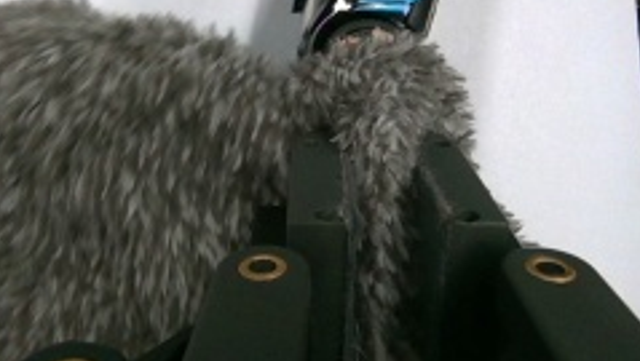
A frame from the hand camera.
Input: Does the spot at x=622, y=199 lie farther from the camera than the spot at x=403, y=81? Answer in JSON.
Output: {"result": true}
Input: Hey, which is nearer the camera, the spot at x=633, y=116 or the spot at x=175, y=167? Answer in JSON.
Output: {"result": "spot at x=175, y=167"}
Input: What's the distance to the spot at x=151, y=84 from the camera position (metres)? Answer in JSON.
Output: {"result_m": 0.098}
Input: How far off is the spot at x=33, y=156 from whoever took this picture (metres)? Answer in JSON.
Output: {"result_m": 0.096}
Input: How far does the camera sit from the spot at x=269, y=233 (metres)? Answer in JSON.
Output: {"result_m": 0.084}
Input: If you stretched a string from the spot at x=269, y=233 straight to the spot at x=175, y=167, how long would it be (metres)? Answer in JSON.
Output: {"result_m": 0.023}
